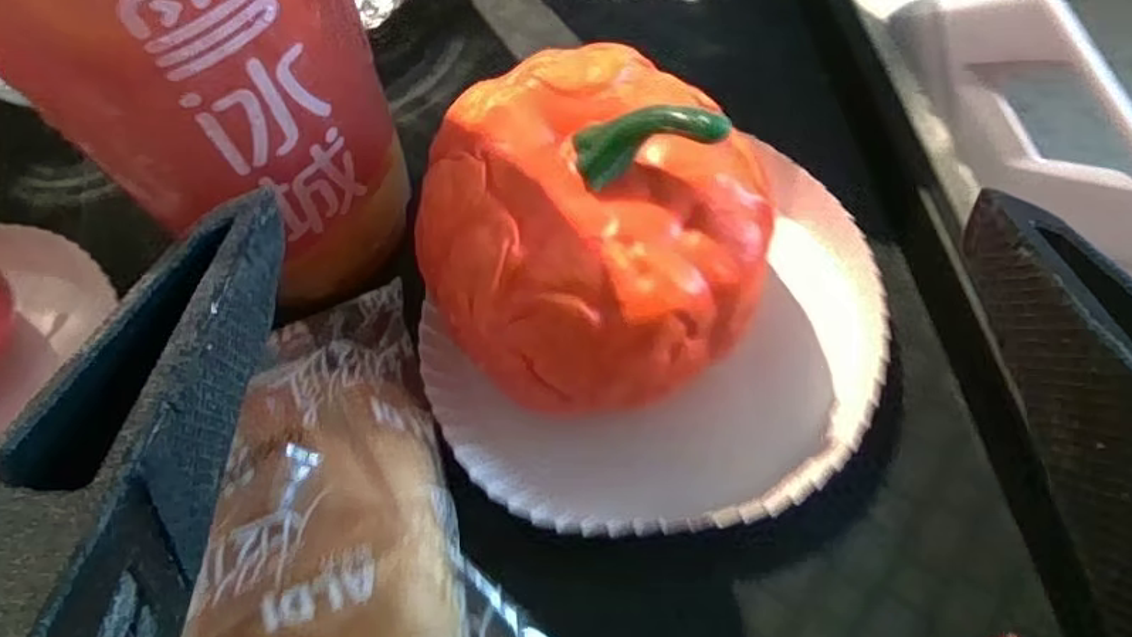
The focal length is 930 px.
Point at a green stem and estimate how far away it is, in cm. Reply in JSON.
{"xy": [610, 139], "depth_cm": 16.9}
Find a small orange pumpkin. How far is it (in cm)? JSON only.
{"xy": [597, 214], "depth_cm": 16.8}
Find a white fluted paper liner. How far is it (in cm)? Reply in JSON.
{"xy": [698, 463], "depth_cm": 18.9}
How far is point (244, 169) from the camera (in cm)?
18.0
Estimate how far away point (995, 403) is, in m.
0.193
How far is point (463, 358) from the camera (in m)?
0.200
